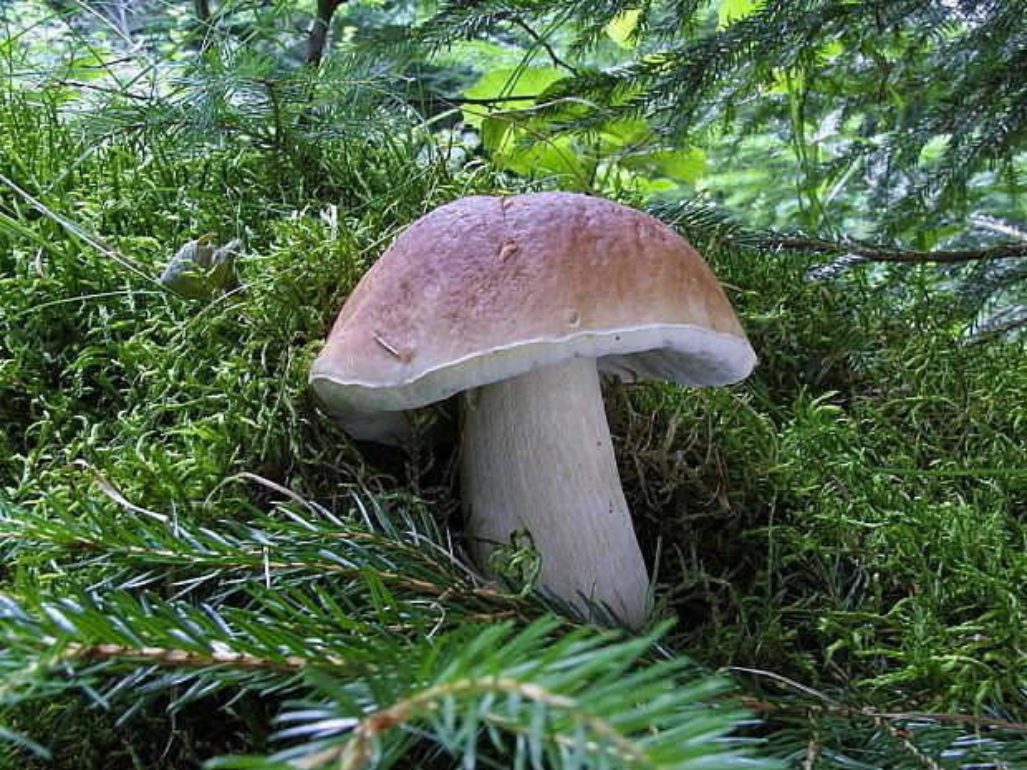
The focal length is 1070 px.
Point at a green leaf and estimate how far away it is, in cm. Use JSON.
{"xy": [507, 88], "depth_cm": 57.6}
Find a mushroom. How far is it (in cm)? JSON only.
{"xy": [532, 365], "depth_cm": 30.6}
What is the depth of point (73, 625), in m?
0.216
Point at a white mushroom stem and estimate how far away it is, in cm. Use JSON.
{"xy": [554, 484], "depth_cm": 36.6}
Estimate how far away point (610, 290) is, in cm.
30.7
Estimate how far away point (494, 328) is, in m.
0.298
